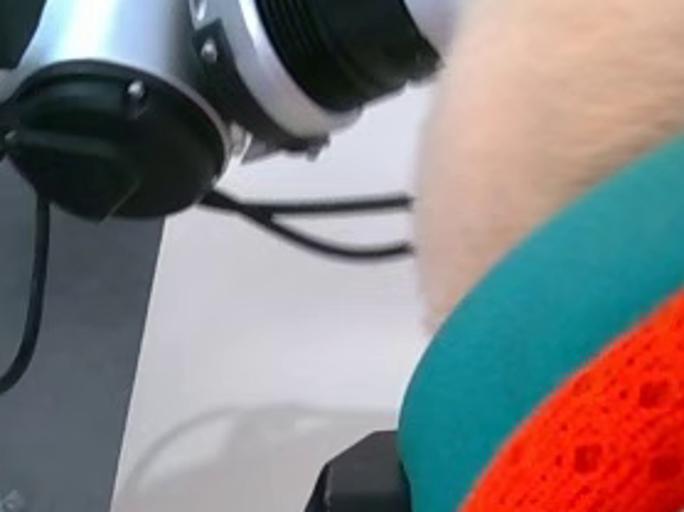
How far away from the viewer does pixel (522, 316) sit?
0.064 m
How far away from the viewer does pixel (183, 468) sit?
0.372 m
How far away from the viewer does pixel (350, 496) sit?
0.074 m
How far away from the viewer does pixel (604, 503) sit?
0.059 m
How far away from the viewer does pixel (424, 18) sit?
0.250 m
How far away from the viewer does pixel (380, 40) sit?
0.258 m
